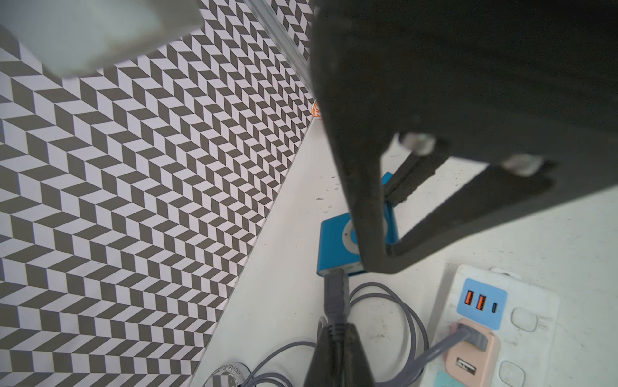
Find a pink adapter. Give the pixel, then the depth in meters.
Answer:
(468, 355), 0.154 meters

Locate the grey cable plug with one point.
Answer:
(335, 291)

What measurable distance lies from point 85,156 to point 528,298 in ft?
1.892

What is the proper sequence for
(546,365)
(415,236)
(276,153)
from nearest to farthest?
(415,236)
(546,365)
(276,153)

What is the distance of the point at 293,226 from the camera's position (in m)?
0.455

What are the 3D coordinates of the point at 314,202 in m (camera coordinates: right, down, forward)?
(-0.027, -0.010, 0.448)

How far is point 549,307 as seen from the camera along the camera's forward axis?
173 mm

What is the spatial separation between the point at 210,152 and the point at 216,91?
124mm

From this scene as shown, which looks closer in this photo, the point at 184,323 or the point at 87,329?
the point at 87,329

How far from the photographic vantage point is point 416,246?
7.5 cm

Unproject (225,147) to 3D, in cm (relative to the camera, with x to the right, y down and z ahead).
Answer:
(-22.9, -12.6, 48.3)

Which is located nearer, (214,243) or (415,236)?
(415,236)

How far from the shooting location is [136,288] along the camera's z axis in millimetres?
379

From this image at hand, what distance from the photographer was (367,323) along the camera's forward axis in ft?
0.915

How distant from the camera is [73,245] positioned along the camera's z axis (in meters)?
0.324

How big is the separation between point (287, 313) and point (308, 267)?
78 millimetres

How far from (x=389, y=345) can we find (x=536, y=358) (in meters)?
0.132

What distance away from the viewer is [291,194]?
0.510m

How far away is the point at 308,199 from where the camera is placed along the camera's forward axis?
0.465 meters
